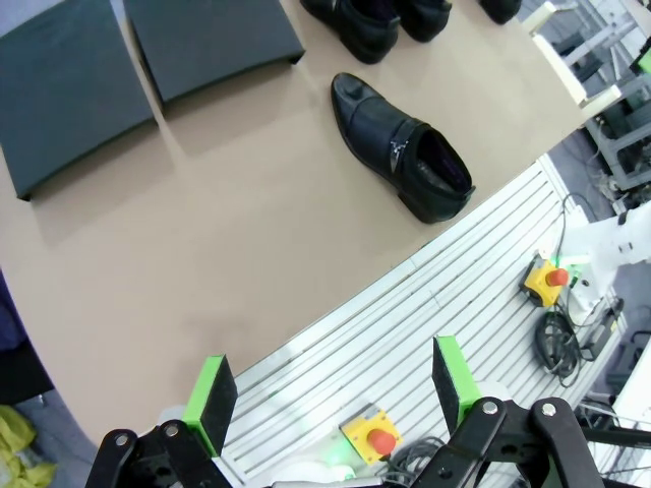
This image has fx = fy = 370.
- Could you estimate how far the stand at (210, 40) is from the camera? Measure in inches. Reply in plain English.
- Around 16.9 inches.
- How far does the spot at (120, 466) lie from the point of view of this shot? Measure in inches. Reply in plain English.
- Roughly 3.1 inches from the viewpoint.
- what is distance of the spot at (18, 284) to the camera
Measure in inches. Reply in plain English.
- 14.9 inches, roughly.
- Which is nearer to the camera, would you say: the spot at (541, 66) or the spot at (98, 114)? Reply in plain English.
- The spot at (98, 114) sits closer.
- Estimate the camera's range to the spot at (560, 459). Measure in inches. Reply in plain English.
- It's roughly 2.7 inches from the lens.
